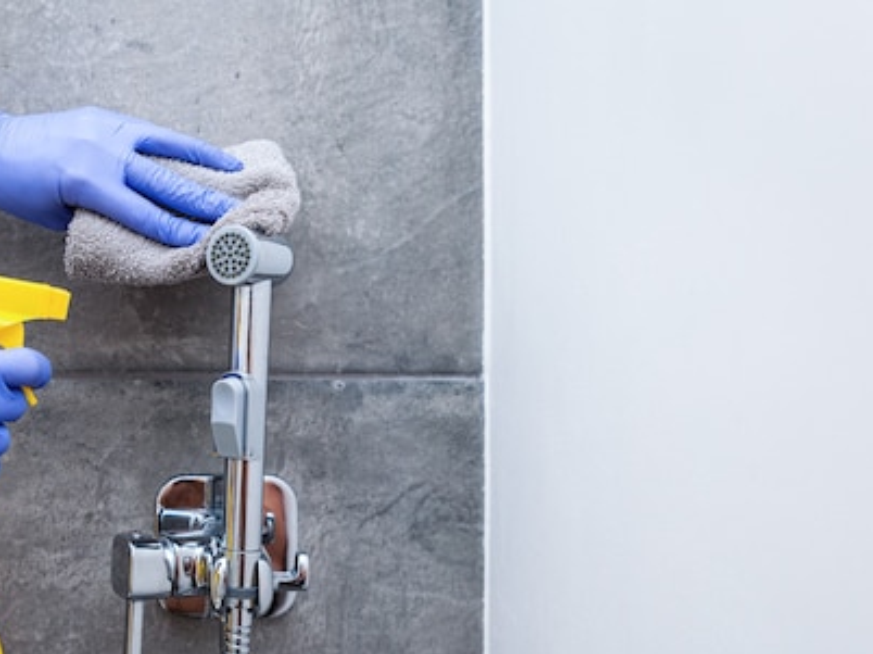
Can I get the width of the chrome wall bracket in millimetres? 96 mm or so.
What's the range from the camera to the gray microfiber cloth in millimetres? 868 mm or so.
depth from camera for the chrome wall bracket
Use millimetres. Close to 868 mm.
